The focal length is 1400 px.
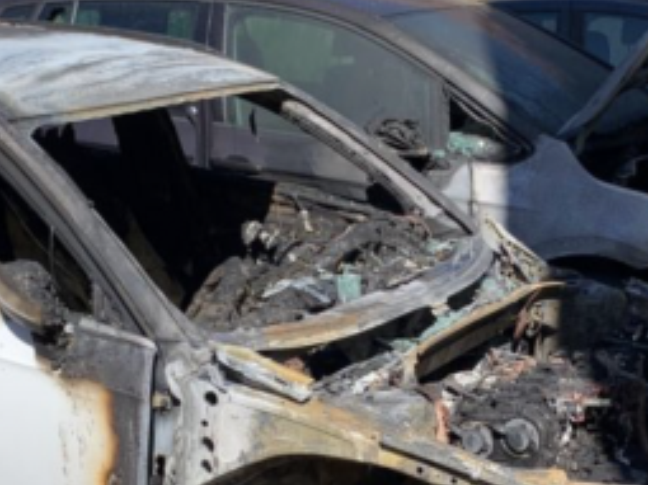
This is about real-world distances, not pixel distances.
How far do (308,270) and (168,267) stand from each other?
0.60m

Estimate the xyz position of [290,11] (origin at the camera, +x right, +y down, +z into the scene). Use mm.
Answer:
(-142, -988, 6003)

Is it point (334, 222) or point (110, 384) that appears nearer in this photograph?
point (110, 384)

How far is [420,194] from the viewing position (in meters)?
4.67

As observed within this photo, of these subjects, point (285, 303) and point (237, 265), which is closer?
point (285, 303)

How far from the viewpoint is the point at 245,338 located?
137 inches

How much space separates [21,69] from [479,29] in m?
2.86

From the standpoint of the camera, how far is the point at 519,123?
5.59 m

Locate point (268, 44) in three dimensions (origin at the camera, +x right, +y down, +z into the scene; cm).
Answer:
(-24, -86, 607)

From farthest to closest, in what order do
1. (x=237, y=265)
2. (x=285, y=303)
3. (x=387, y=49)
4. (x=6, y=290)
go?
(x=387, y=49), (x=237, y=265), (x=285, y=303), (x=6, y=290)

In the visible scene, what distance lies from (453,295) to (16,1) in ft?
11.8

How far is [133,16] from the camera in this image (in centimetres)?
650

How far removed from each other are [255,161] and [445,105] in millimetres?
808

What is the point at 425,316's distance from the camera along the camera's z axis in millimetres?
4059

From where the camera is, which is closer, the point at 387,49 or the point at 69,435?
the point at 69,435

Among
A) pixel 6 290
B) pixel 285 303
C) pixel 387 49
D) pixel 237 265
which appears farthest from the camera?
pixel 387 49

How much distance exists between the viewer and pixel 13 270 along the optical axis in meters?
3.36

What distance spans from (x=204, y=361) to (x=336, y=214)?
1681 millimetres

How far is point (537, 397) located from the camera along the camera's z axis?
3720 millimetres

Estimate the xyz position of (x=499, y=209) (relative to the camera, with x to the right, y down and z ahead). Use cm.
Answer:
(67, -13, 547)

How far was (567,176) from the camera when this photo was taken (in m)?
5.43

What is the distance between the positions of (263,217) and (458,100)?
1.07 metres

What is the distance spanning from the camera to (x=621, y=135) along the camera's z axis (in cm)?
589
